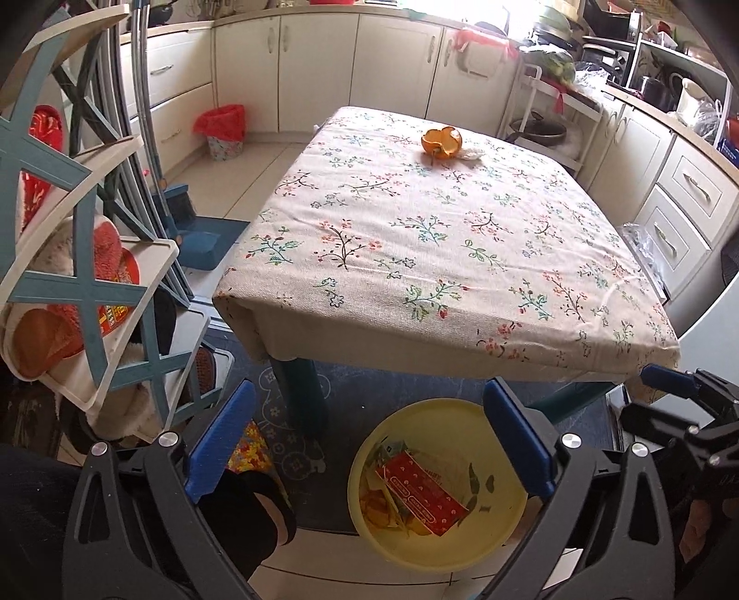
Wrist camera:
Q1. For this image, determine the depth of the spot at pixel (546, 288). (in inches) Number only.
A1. 8.2

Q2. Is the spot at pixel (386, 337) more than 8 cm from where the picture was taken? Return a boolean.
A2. True

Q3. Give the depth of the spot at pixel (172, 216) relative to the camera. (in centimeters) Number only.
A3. 64.3

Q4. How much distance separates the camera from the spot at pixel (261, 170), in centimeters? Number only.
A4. 111.2

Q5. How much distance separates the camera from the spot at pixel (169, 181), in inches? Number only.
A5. 39.3

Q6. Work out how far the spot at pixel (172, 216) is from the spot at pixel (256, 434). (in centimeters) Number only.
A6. 62.6

